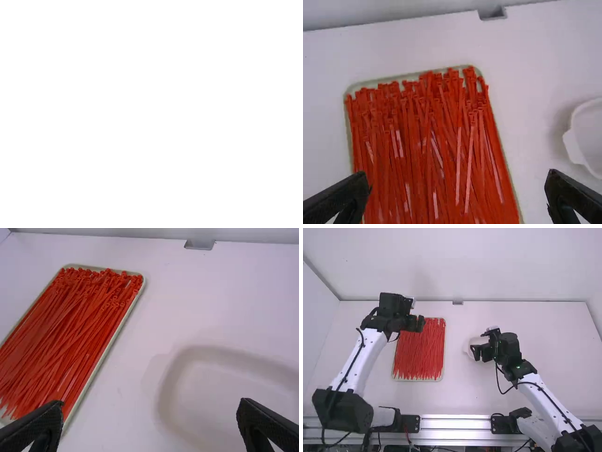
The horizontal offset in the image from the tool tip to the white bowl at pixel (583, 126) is 260 millimeters right.
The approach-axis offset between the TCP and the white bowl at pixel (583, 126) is 251 millimeters.
